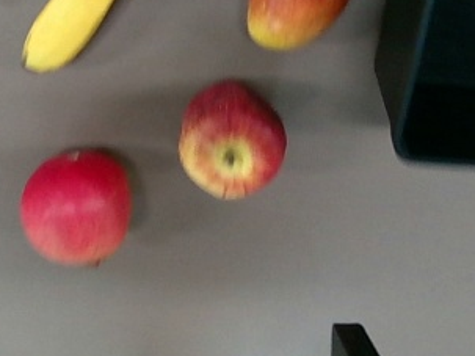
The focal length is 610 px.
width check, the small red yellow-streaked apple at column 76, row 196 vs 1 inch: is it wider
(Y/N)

Y

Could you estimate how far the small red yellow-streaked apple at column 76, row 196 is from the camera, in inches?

15.7 inches

